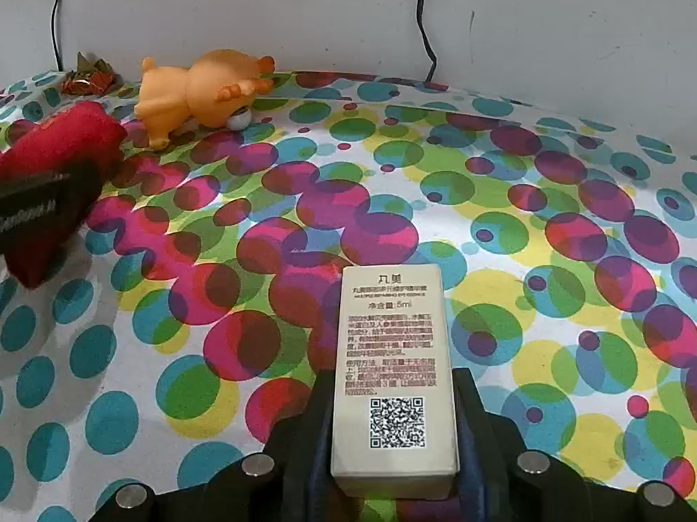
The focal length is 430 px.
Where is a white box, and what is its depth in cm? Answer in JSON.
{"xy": [392, 359], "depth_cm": 10.5}
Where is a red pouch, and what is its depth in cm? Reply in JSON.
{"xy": [59, 151], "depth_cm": 15.5}
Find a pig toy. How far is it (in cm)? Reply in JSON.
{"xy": [204, 85], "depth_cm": 19.7}
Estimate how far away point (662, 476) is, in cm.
10.5
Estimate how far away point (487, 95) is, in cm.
24.4
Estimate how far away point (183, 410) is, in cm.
12.5
